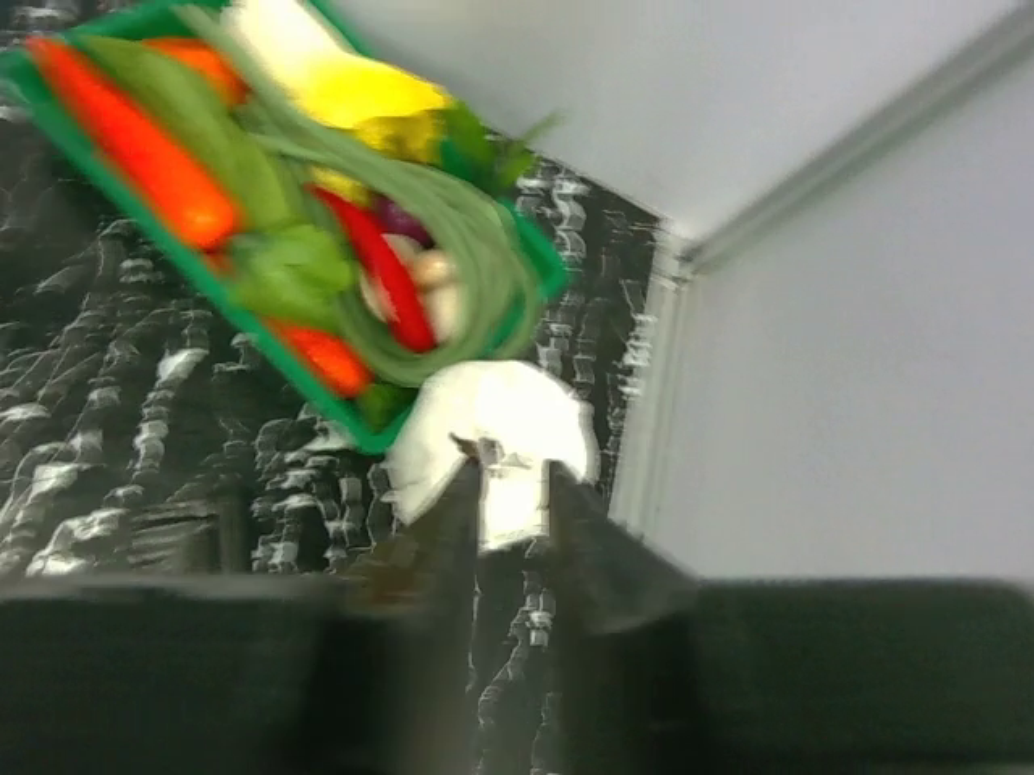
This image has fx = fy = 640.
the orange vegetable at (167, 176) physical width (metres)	0.038
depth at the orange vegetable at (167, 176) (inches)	17.1
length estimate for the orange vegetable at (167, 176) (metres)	0.178
